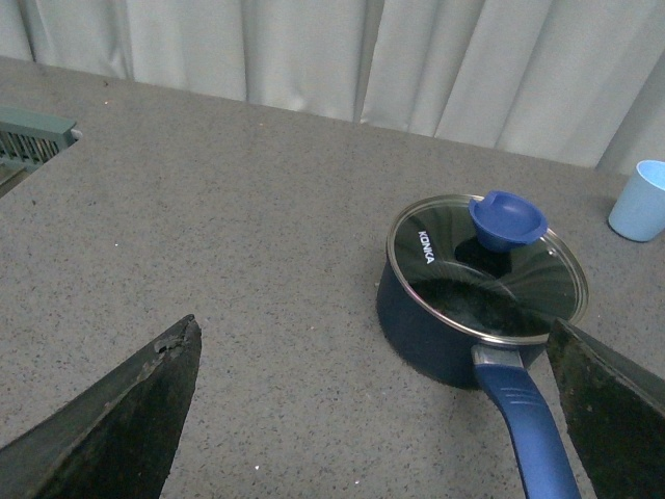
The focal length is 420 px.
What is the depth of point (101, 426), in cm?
6.5
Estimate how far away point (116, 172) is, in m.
0.525
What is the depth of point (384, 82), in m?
0.622
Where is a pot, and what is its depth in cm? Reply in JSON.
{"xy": [468, 311], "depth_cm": 30.4}
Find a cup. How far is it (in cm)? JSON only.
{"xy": [636, 218], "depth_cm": 51.6}
